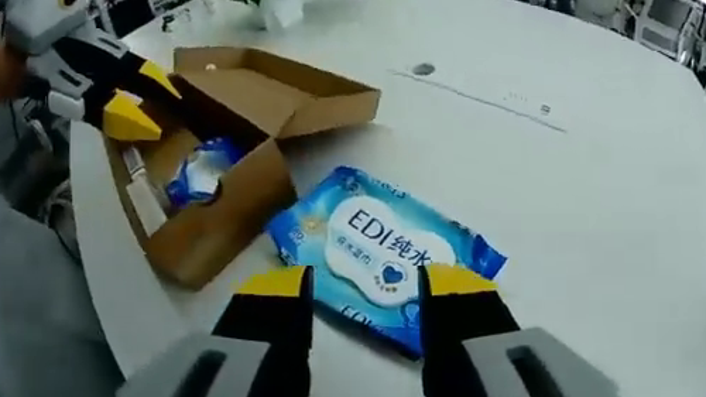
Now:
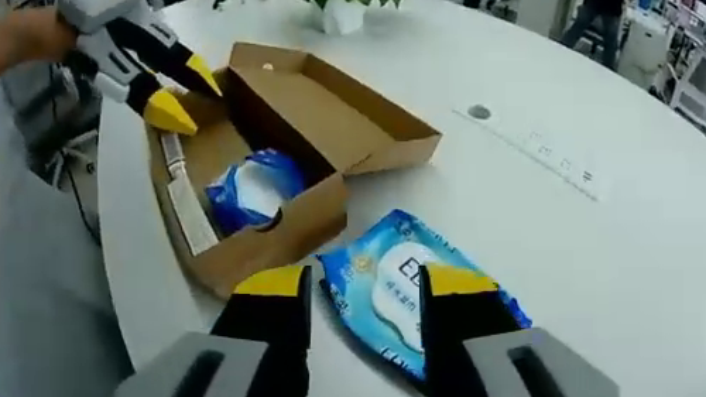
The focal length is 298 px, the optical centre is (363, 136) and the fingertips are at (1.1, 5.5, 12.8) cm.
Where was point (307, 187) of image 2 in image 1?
[242, 156]
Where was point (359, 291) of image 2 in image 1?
[311, 252]
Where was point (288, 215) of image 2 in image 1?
[228, 186]
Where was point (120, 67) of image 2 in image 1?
[71, 81]
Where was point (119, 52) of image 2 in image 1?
[69, 68]
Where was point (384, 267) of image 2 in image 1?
[334, 224]
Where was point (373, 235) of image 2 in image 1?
[318, 194]
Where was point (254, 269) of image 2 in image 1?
[209, 248]
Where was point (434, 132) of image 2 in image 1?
[369, 89]
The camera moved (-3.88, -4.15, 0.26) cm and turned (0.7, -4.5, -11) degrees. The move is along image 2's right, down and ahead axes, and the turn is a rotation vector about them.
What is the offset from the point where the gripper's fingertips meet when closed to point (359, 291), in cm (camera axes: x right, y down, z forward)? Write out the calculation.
Same point in image 1: (311, 252)
Lens distortion: too large to triangulate
Depth: about 22.5 cm
Right of the camera: about -0.4 cm
Down from the camera: about 13.0 cm
From the fingertips = (right, down, depth) - fingertips = (-0.4, 13.0, 22.5) - (1.1, 5.5, 12.8) = (-1.5, 7.5, 9.7) cm
Between the fingers? no
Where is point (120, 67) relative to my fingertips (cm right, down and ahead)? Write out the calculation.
Same point in image 1: (71, 81)
Lens distortion: too large to triangulate
Depth: about 17.0 cm
Right of the camera: about -19.0 cm
Down from the camera: about -5.4 cm
From the fingertips = (right, down, depth) - fingertips = (-19.0, -5.4, 17.0) - (1.1, 5.5, 12.8) = (-20.1, -10.9, 4.2) cm
Between the fingers? no
